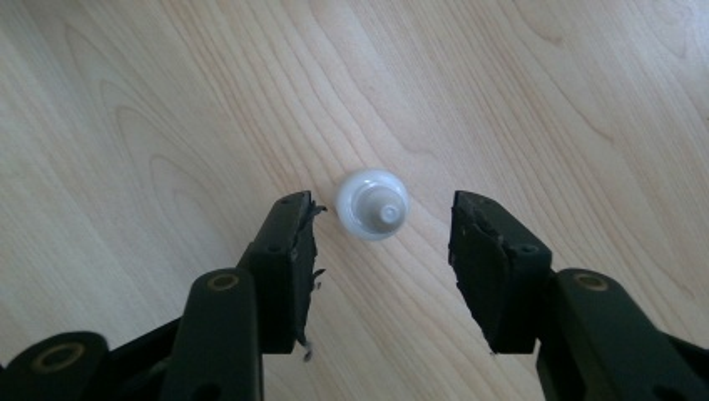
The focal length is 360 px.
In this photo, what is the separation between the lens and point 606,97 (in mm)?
208

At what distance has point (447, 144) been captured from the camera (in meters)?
0.201

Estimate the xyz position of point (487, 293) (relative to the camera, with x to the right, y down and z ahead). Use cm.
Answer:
(3.0, 2.1, 8.1)

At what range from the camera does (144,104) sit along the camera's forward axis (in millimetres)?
185

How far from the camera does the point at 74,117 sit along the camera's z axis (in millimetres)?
183

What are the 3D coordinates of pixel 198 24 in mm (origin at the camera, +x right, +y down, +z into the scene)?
(-79, -90, 184)

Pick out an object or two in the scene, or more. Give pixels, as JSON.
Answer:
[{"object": "small white bottle", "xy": [373, 204]}]

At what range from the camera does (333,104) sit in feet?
0.636

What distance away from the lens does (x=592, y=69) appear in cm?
20.6

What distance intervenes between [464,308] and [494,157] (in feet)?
0.288

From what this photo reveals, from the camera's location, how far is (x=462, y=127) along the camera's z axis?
7.92 inches

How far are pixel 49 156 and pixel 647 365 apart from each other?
9.48 inches

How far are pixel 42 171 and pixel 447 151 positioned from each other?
21.1 cm

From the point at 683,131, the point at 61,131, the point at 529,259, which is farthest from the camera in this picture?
the point at 683,131

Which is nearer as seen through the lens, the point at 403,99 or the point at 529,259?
the point at 529,259

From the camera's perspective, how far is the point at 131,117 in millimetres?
185

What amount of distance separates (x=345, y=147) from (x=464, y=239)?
0.370ft

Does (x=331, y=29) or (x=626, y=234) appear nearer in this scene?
(x=331, y=29)
